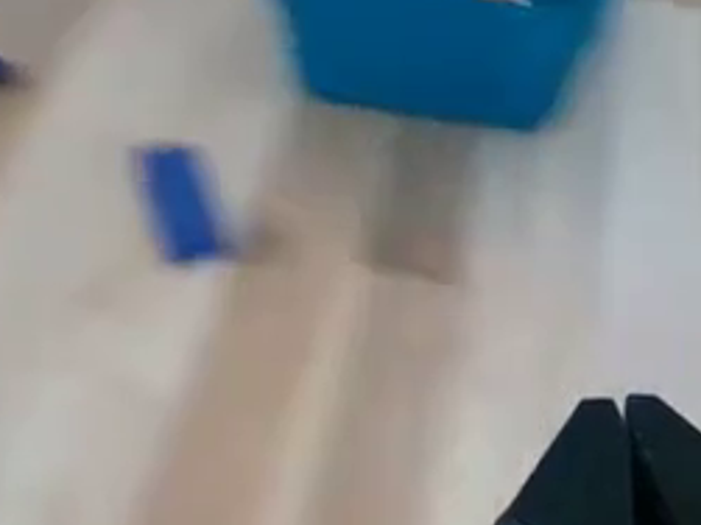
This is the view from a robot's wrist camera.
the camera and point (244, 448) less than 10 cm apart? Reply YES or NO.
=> NO
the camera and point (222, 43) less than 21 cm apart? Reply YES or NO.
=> NO
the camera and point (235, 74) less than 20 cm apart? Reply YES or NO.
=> NO
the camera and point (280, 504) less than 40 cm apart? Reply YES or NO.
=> YES
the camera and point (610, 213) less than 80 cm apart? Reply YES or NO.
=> YES
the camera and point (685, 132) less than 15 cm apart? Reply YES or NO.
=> NO
